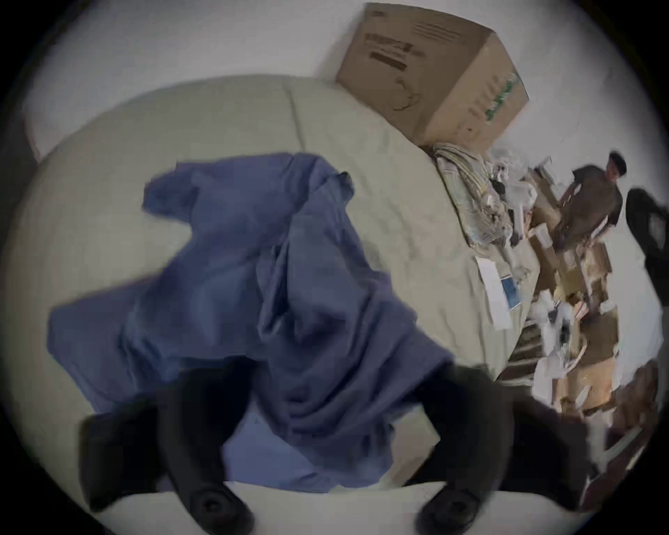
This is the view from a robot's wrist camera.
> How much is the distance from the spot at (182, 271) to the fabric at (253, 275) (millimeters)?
66
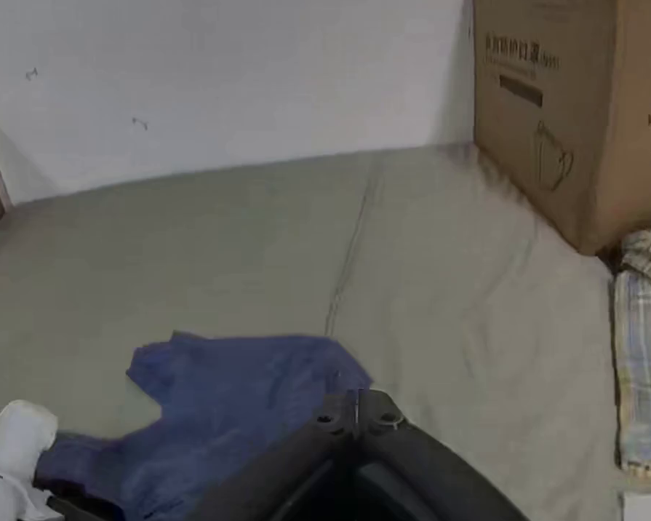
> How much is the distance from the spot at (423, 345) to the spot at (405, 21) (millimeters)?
818
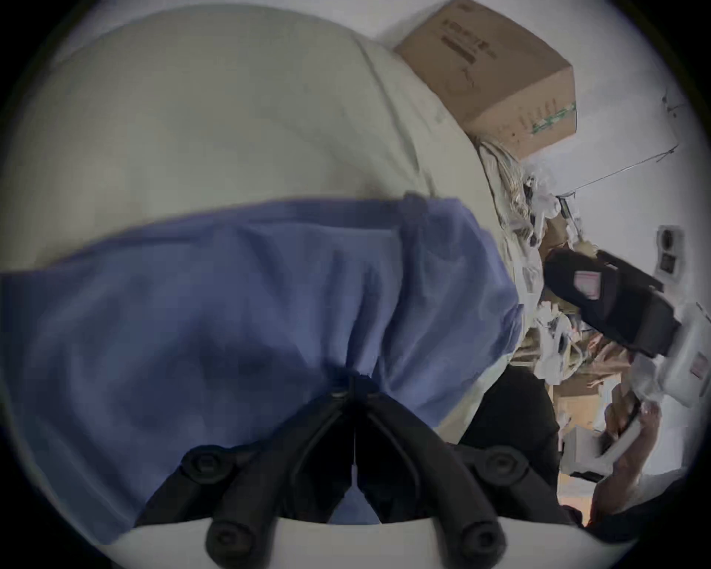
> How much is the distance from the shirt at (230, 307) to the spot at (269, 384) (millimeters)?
42
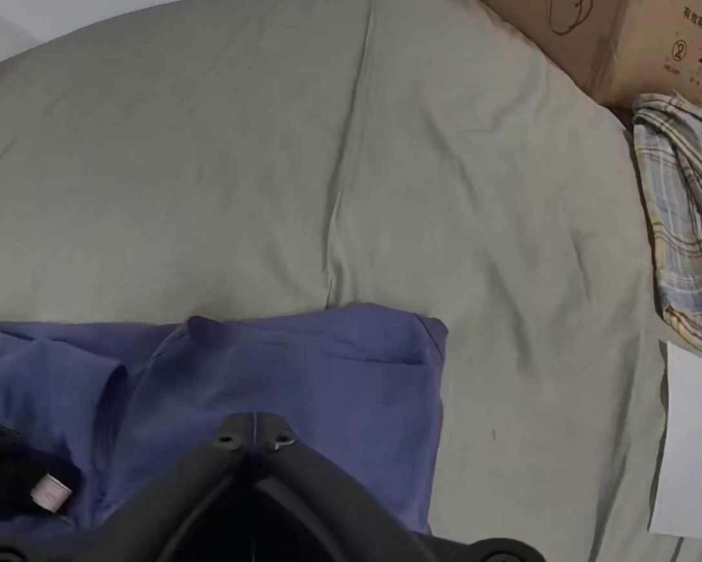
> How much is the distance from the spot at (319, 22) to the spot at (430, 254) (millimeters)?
508
